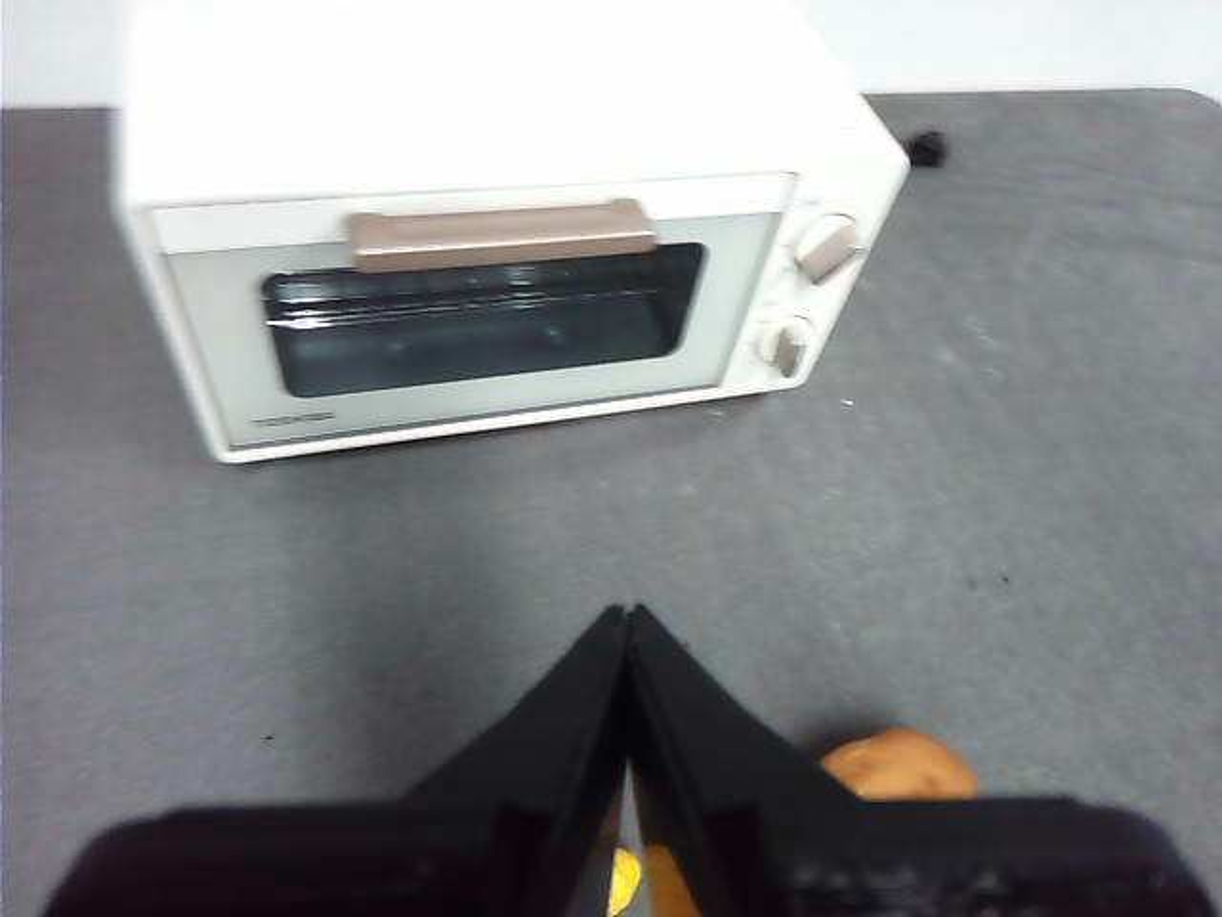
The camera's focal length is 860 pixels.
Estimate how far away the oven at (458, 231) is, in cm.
41.0
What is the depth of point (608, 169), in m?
0.390
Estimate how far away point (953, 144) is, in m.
0.844
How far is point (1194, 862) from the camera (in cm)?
45.8
